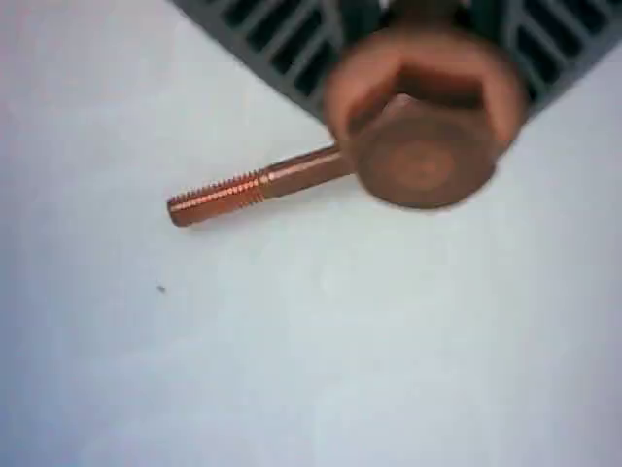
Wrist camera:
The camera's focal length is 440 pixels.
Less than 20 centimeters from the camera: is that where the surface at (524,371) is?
no
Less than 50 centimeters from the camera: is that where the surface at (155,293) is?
yes
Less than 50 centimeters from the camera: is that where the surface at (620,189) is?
yes
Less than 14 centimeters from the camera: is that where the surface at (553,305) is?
no
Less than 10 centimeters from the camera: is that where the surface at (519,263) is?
no
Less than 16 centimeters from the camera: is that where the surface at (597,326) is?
no
